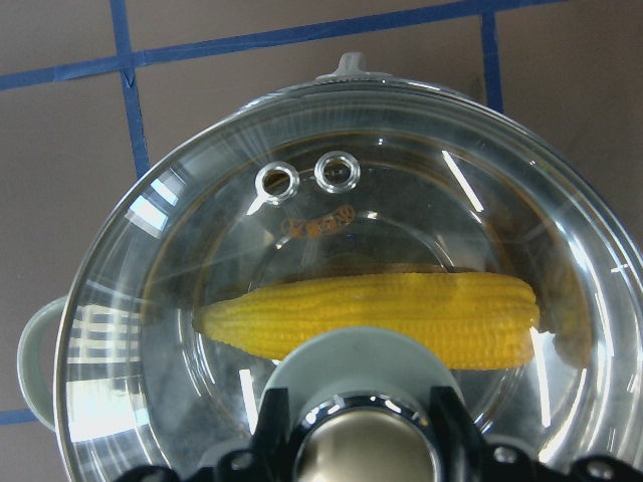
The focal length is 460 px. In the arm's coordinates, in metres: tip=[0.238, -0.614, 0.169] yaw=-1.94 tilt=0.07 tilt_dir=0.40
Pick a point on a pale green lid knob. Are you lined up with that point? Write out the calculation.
Pale green lid knob: pixel (352, 367)
Going straight down, the gripper lands at: (359, 412)
Gap right in the picture ≈ -0.001 m
Gap up in the picture ≈ 0.020 m
Picture right, in the arm's axes = (cos(yaw), sin(yaw)) = (cos(-1.94), sin(-1.94)) = (-0.361, -0.933)
Picture up, in the arm's axes = (-sin(yaw), cos(yaw)) = (0.933, -0.361)
Move = gap right · picture right + gap up · picture up = -0.001 · (-0.361, -0.933) + 0.020 · (0.933, -0.361) = (0.019, -0.006) m
New position = tip + move = (0.238, -0.614) + (0.019, -0.006) = (0.257, -0.620) m
Length of the move = √(0.019² + (-0.006)²) = 0.01992 m
Lined up (within 0.02 m)? 0.01992 < 0.02, so yes
